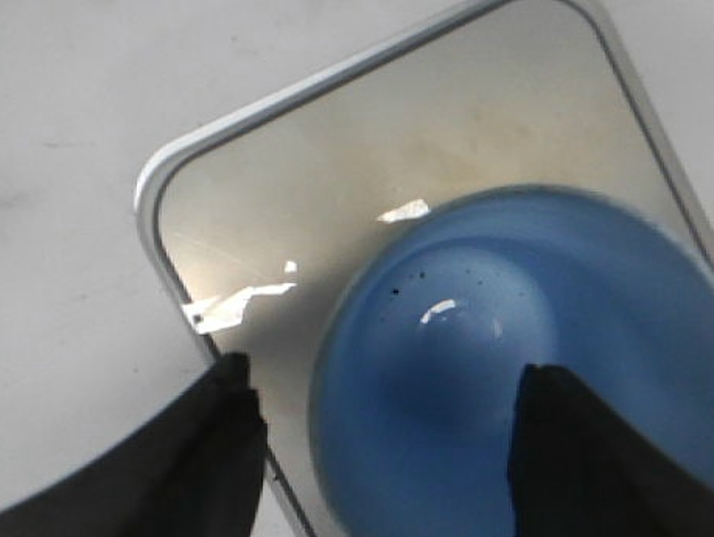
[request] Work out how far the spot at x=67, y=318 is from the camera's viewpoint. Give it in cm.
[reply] That's 24 cm.
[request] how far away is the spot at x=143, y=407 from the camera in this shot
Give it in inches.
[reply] Depth: 10 in.
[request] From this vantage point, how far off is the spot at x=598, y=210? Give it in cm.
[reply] Roughly 13 cm from the viewpoint.
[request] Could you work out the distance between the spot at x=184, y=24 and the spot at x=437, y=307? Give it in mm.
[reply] roughly 121 mm
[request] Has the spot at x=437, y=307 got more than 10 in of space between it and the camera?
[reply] No.
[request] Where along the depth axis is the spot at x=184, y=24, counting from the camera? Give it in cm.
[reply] Close to 24 cm.
